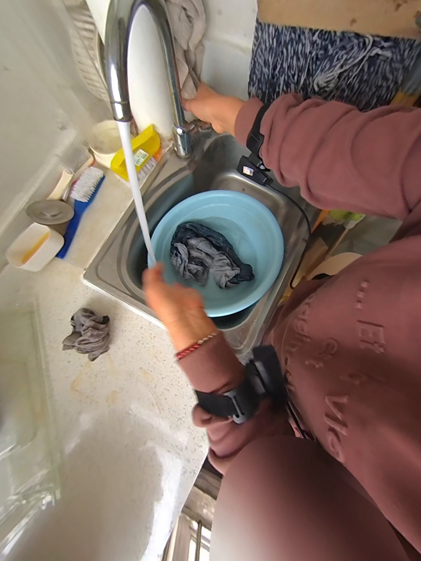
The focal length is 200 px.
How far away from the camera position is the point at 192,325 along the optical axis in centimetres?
26.6

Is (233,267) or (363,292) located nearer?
(363,292)

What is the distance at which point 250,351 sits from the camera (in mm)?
444

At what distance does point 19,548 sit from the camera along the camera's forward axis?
1.323ft

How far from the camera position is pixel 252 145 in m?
0.331

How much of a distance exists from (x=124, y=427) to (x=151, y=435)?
0.057m

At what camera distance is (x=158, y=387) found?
0.443 m

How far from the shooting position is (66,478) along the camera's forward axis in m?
0.422

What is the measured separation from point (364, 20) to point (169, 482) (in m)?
0.785

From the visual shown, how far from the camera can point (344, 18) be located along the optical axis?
0.236 meters

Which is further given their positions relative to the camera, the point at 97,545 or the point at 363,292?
the point at 97,545

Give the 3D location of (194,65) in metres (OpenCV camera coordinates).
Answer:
(-0.037, -0.493, 0.439)

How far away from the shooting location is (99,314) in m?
0.465

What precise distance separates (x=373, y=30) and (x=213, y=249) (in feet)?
1.534

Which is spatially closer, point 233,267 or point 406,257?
point 406,257

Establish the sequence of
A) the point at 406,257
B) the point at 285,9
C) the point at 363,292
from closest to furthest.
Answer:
the point at 406,257 < the point at 363,292 < the point at 285,9

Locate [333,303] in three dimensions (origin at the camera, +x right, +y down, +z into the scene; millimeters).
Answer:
(143, 26, 237)

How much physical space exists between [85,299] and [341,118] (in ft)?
1.821

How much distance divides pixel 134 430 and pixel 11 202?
0.553 meters

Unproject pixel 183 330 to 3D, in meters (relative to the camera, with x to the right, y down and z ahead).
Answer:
(-0.034, 0.062, 0.263)

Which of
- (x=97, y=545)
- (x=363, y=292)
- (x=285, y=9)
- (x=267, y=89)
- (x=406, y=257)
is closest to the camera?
(x=406, y=257)

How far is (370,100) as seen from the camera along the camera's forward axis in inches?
11.98

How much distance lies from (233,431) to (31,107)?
651mm
